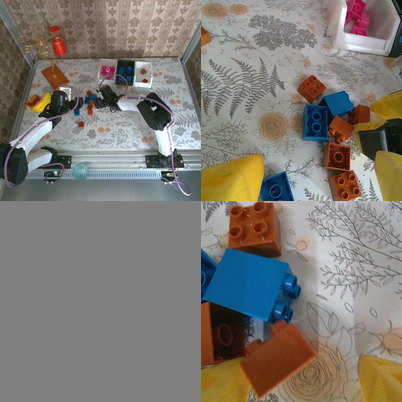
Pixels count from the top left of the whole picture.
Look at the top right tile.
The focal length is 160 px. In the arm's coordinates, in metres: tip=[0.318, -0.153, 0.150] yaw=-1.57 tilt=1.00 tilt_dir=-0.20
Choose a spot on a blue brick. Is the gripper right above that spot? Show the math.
Blue brick: pixel (277, 189)
Where the gripper would land: (290, 177)
Offset right in the image ≈ -0.013 m
Offset up in the image ≈ -0.011 m
Image right, in the arm's axes = (cos(yaw), sin(yaw)) = (cos(-1.57), sin(-1.57)) = (0.001, -1.000)
Image up, in the arm's axes = (-sin(yaw), cos(yaw)) = (1.000, 0.001)
Move = offset right · image right + offset up · image up = -0.013 · (0.001, -1.000) + (-0.011) · (1.000, 0.001) = (-0.011, 0.013) m
Target = tip + move = (0.318, -0.153) + (-0.011, 0.013) = (0.307, -0.140) m
Length of the move = √((-0.011)² + 0.013²) = 0.017 m
Lined up (within 0.02 m)? 0.017 < 0.02, so yes
